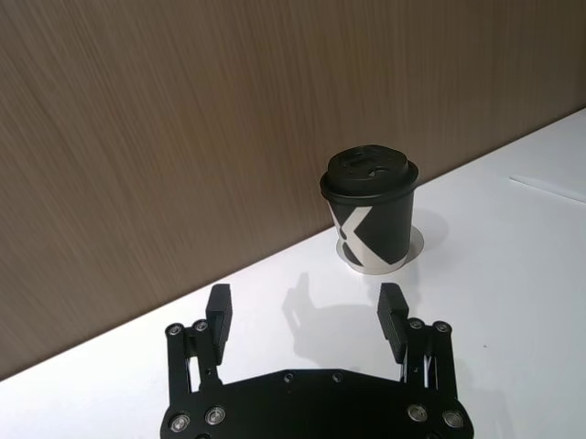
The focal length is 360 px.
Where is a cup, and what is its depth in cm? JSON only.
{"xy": [367, 183], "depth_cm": 29.6}
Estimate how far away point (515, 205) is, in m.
0.408
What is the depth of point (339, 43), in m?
0.365
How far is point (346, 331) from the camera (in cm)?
30.1
